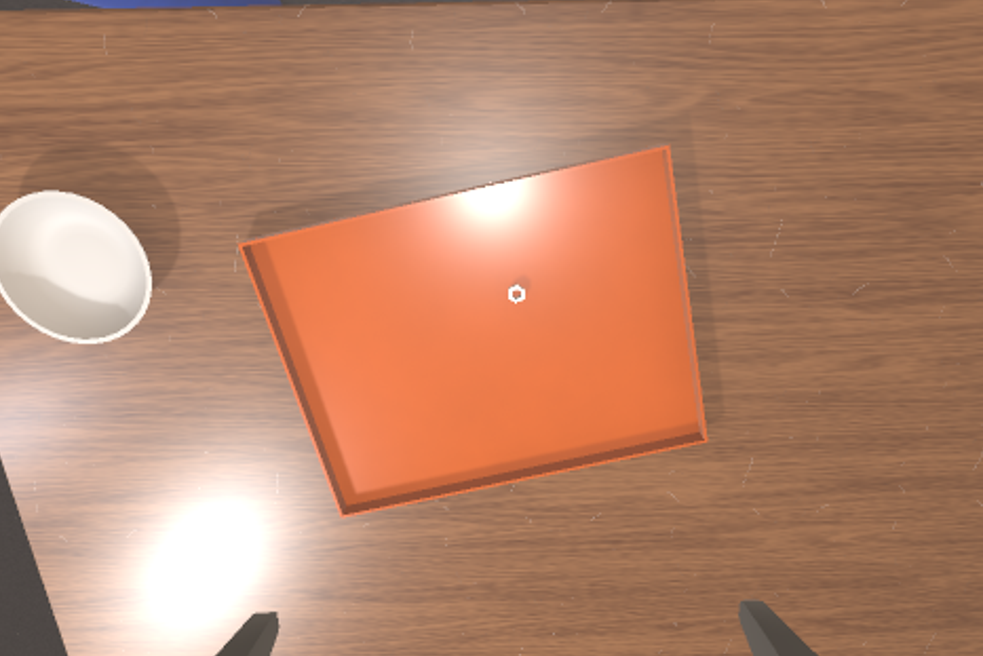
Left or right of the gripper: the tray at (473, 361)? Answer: left
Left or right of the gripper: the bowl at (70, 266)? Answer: left
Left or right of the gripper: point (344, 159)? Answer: left
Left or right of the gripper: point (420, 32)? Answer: left
